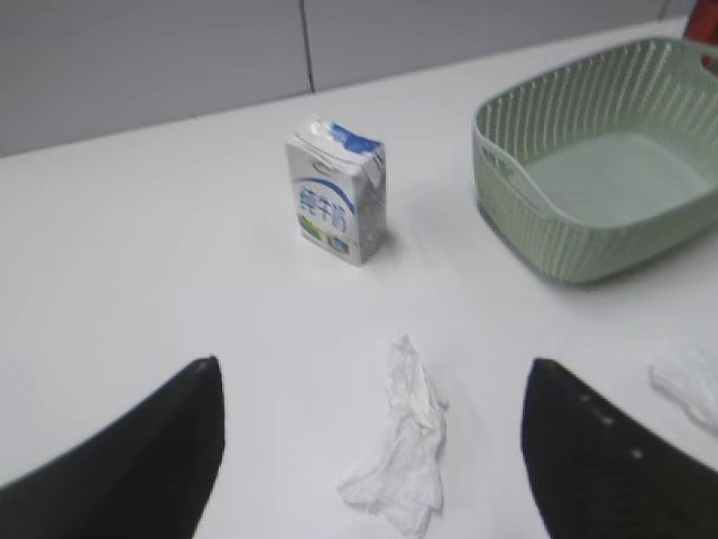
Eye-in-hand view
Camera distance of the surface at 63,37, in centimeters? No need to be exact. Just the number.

46

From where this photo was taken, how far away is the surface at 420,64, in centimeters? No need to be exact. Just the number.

57

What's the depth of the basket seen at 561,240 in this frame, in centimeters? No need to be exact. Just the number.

33

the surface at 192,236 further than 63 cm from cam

No

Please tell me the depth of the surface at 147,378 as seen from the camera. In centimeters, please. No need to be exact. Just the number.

35

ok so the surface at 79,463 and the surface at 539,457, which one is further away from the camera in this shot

surface at 539,457

